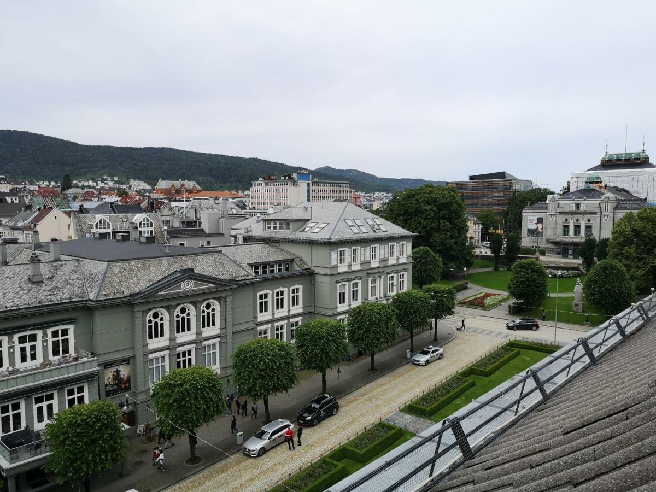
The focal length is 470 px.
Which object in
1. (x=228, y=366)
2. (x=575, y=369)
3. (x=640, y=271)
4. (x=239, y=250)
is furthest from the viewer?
(x=640, y=271)

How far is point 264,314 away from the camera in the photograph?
43.7 meters

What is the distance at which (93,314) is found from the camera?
31844 millimetres

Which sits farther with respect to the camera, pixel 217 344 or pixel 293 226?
pixel 293 226

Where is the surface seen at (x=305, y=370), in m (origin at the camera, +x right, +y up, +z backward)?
(-2.17, -11.95, -45.22)

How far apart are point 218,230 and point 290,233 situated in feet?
99.7

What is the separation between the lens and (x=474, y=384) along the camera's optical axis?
40438mm

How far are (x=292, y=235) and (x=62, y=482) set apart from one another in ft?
102

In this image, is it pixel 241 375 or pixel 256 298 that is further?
pixel 256 298

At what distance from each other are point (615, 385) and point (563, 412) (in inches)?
57.4

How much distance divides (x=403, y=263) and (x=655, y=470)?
2061 inches

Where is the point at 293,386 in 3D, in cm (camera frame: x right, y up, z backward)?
(-292, -1179, -3975)

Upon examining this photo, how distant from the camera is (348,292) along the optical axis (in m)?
49.5

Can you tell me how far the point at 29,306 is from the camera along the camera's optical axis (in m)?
29.2

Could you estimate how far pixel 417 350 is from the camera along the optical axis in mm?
50625

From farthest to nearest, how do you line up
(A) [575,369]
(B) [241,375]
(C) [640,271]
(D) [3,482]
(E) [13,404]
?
(C) [640,271] → (B) [241,375] → (E) [13,404] → (D) [3,482] → (A) [575,369]

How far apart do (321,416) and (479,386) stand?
1445cm

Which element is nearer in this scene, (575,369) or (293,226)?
(575,369)

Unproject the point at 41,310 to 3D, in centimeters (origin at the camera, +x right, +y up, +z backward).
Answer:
(-1791, -406, -2959)

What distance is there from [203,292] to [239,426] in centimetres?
1042

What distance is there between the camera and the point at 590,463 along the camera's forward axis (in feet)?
19.2

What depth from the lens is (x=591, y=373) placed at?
13.1 meters

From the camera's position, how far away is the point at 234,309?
133ft
